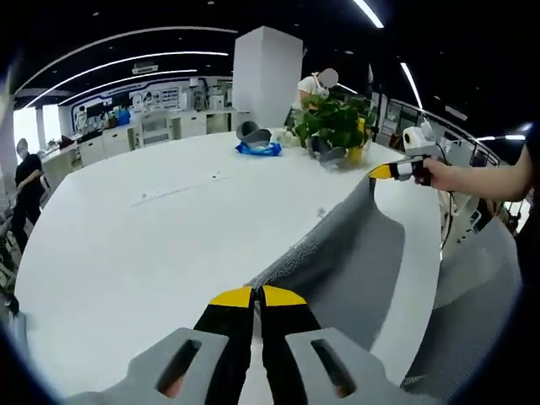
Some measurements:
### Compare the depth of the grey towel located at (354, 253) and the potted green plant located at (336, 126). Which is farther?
potted green plant

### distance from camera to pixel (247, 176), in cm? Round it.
50

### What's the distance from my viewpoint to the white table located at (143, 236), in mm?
271

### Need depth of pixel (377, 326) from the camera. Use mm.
154

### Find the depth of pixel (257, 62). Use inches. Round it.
100

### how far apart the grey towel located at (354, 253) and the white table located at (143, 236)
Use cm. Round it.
37

